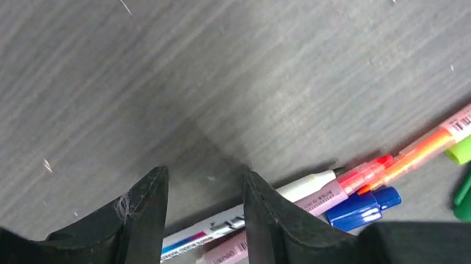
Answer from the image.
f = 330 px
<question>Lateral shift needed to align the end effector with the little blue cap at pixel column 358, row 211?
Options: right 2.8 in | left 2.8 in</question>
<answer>right 2.8 in</answer>
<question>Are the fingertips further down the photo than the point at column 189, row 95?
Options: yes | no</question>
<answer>yes</answer>
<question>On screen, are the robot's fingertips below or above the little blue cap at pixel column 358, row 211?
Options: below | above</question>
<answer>above</answer>
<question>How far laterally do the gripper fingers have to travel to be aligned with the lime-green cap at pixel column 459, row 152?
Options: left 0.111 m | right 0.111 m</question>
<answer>right 0.111 m</answer>
